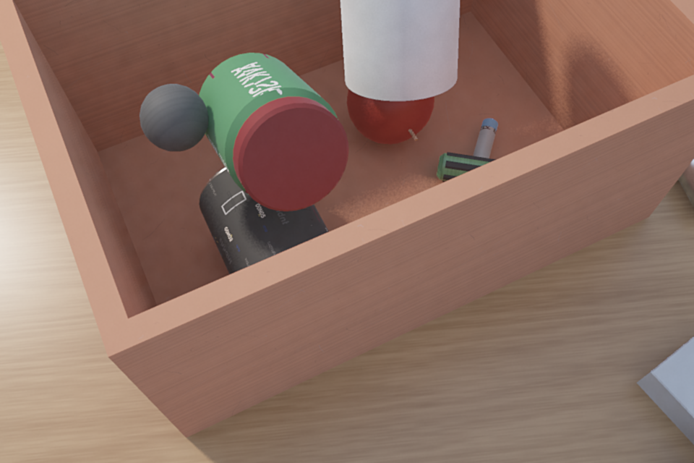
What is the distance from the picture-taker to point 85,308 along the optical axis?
1.659 feet

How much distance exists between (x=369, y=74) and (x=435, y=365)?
0.20m

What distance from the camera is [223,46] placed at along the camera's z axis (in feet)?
1.76

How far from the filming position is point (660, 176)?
18.41 inches

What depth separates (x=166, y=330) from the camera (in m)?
0.32

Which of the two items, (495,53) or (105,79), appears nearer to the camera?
(105,79)

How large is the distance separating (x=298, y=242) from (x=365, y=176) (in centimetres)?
12.9

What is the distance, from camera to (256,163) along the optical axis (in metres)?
0.38

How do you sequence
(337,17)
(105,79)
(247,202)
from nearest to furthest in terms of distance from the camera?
(247,202) → (105,79) → (337,17)

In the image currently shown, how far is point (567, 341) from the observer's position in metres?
0.49

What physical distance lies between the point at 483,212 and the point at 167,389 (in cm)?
19.6

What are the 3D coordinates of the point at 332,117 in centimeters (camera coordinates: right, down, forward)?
(-0.8, -6.3, 38.4)

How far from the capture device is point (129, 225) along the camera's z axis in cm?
53.5

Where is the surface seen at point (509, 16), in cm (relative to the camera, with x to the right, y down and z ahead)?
(13.6, -18.0, 58.4)

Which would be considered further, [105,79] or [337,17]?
[337,17]

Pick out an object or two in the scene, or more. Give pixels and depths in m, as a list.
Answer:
- jar (273, 132): 0.374 m

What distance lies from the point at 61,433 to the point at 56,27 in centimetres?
26.7

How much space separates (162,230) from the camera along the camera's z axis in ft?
1.75
